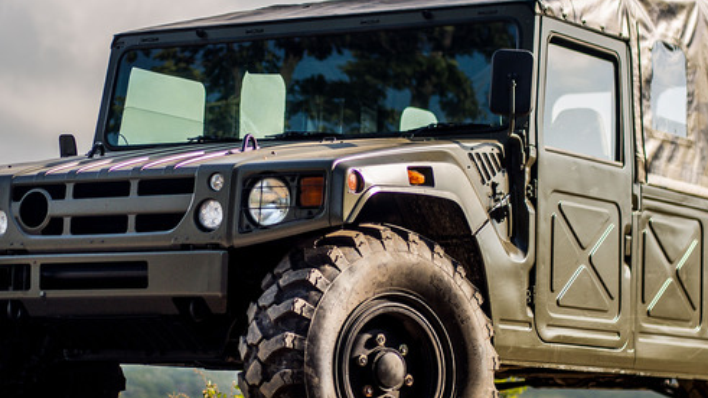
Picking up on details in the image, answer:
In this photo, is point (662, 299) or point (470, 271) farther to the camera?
point (662, 299)

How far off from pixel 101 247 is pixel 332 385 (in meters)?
1.22

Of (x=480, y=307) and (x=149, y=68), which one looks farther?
(x=149, y=68)

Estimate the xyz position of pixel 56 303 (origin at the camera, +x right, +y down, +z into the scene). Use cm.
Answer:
(-130, 46, 596)

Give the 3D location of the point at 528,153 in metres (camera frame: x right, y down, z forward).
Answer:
(0.83, -0.22, 6.48)

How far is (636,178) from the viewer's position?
7.40 meters

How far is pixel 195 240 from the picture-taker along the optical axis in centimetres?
550

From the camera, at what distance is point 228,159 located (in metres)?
5.67

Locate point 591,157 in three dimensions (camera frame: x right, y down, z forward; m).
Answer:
(1.24, -0.21, 7.06)

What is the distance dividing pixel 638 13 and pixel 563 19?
0.94 metres

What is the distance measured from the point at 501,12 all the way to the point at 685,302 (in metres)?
2.25

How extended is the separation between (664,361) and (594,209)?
116cm

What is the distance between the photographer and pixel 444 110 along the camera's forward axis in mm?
6612

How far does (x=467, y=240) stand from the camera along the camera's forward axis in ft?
20.3

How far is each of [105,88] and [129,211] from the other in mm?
2078

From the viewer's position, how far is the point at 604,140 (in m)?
7.27

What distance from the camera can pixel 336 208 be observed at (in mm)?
5271

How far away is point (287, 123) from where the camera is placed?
22.6ft

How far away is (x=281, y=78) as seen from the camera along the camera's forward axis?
23.1 feet

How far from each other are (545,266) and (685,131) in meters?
1.94
